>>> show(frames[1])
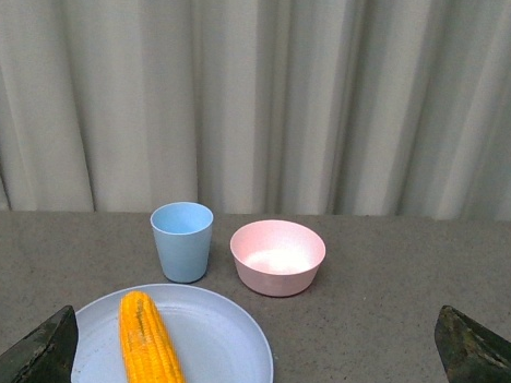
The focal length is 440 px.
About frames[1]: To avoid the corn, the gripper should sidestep right.
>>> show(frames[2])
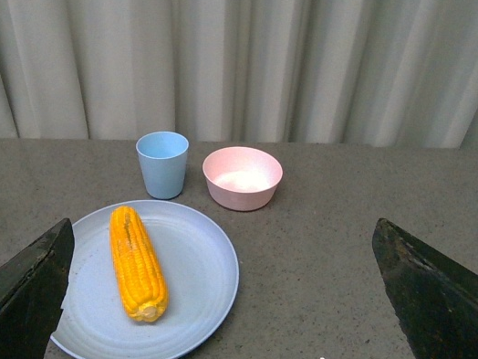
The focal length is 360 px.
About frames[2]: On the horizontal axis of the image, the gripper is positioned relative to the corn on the right.
